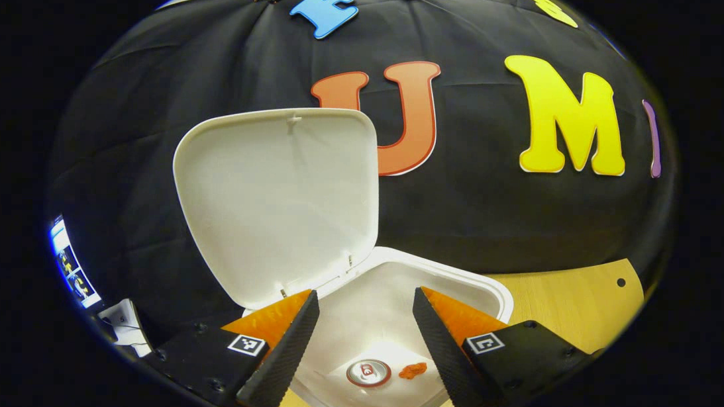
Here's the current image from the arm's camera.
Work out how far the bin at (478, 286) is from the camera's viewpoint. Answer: Approximately 16.6 cm
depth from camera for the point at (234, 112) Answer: Approximately 50.1 cm
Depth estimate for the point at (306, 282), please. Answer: Approximately 18.6 cm
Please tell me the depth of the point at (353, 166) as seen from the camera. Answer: Approximately 19.9 cm
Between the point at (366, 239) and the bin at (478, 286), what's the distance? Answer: Approximately 13.6 cm
